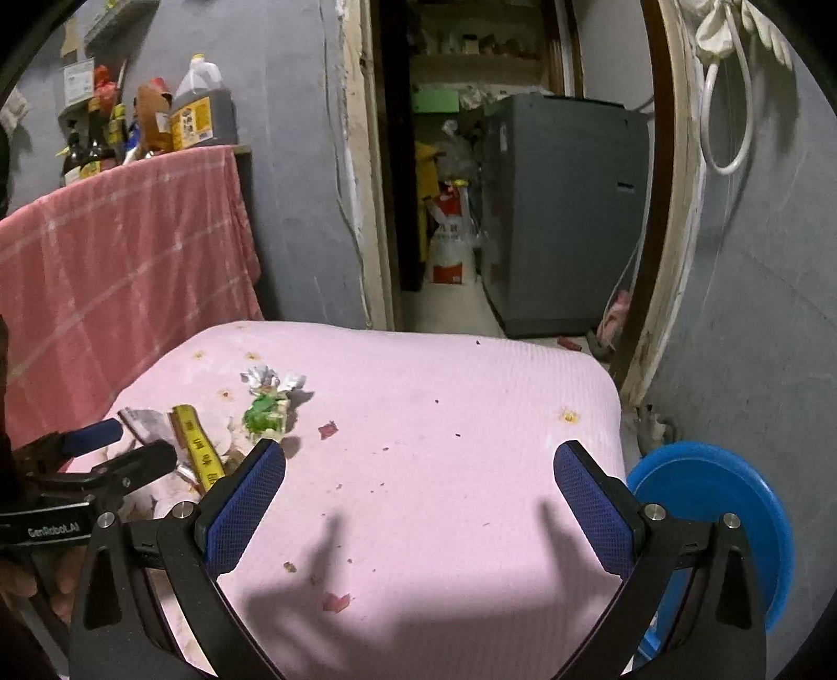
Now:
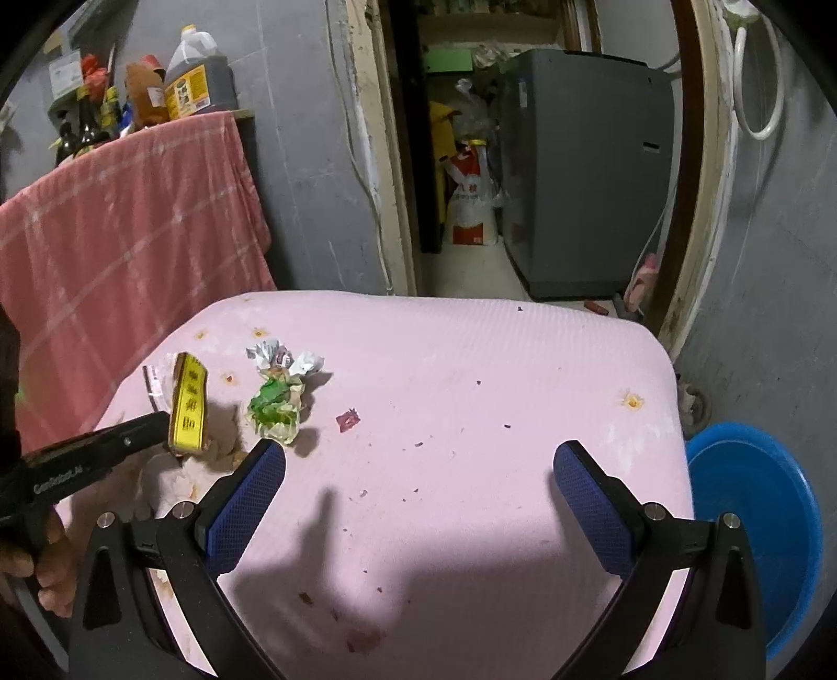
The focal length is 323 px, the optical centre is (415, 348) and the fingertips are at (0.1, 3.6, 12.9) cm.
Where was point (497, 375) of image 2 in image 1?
[454, 395]
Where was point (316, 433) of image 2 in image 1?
[299, 440]
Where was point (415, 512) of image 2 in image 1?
[383, 502]
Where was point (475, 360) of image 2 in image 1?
[437, 383]
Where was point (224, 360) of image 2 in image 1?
[219, 378]
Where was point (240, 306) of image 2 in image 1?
[233, 332]
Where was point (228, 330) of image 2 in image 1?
[223, 352]
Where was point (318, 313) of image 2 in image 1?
[303, 341]
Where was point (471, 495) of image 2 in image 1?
[428, 487]
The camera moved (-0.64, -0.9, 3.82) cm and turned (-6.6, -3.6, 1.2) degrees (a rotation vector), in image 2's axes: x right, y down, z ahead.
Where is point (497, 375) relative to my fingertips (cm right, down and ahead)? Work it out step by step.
In image 1: (454, 395)
Lens distortion: too large to triangulate
Estimated depth ~ 17.8 cm
Right of the camera ~ 4.7 cm
Down from the camera ~ 1.5 cm
From the fingertips = (right, down, depth) - fingertips = (4.7, 1.5, 17.8) - (0.1, 3.6, 12.9) = (4.6, -2.1, 4.9) cm
Is that point where the fingertips would close? no
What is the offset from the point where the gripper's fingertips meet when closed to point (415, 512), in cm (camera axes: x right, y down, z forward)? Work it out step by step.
In image 1: (383, 502)
Lens distortion: small
With the camera's turn undone = (383, 502) rotated by (6.6, 3.6, -1.2) degrees = (407, 458)
Parallax in y = 458 - 512 = -54 px
Pixels from centre = 458 - 348 = 110 px
Depth = (focal length * move down - pixels from centre * move ahead) / parallax = (323 * (-0.9) - 110 * 3.82) / (-54) = (-290.7 - 420.2) / (-54) = -710.9 / (-54) = 13.2 cm
Right of the camera ~ 0.0 cm
Down from the camera ~ 7.4 cm
From the fingertips = (right, down, depth) - fingertips = (0.0, 7.4, 13.2) - (0.1, 3.6, 12.9) = (-0.1, 3.8, 0.3) cm
Is that point where the fingertips would close? no
